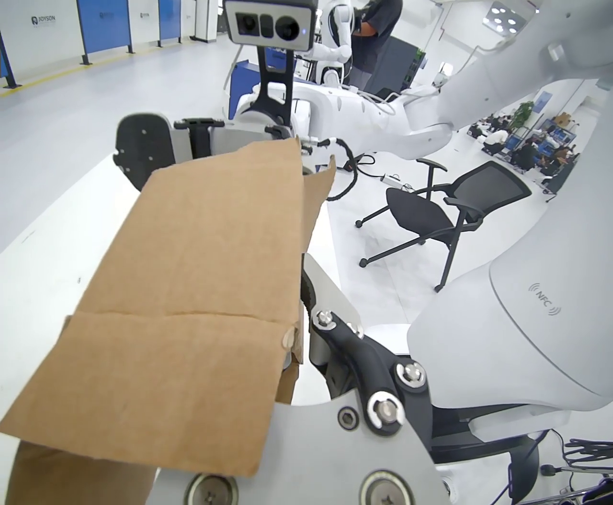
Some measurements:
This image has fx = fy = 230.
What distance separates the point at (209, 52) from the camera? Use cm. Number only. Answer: 506.1
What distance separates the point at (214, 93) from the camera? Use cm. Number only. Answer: 329.2
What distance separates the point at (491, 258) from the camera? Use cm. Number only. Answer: 214.8
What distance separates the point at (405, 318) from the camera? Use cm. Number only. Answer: 137.8
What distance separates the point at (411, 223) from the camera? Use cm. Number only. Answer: 132.6
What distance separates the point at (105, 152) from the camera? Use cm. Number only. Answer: 173.6
